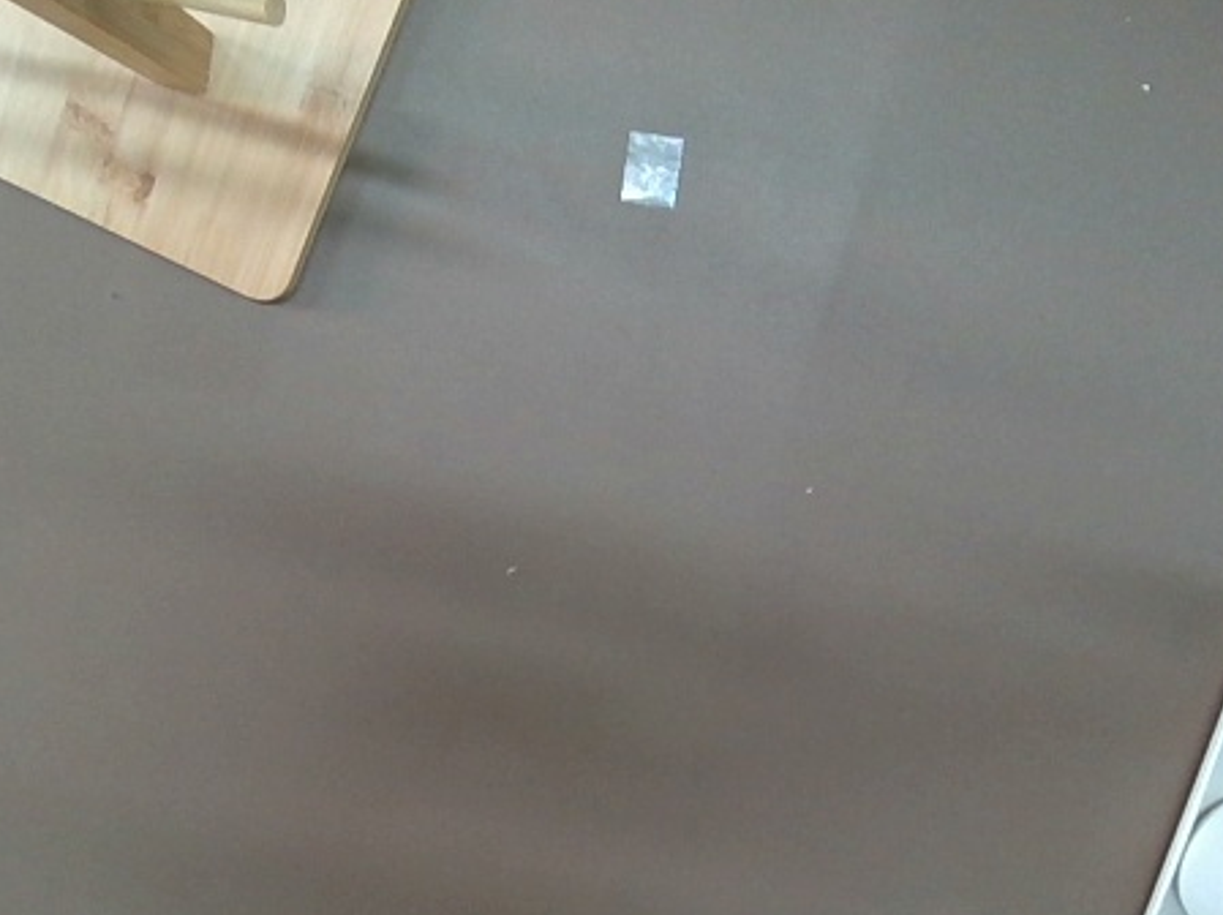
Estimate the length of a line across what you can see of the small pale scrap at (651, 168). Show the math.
Physical size ≈ 3.0 cm
Edge pixels: (648, 206), (655, 136)
Size in pixels = √((655 − 648)² + (206 − 136)²) = 70 px
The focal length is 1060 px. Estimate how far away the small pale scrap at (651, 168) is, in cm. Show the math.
Depth = focal length × physical size ÷ size in pixels = 1060 × 3.0 ÷ 70 = 45.4 cm
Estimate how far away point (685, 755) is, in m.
0.529
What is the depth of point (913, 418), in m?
0.487
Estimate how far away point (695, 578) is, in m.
0.506
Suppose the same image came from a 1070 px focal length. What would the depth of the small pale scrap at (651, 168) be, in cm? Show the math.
Depth = focal length × physical size ÷ size in pixels = 1070 × 3.0 ÷ 70 = 45.9 cm
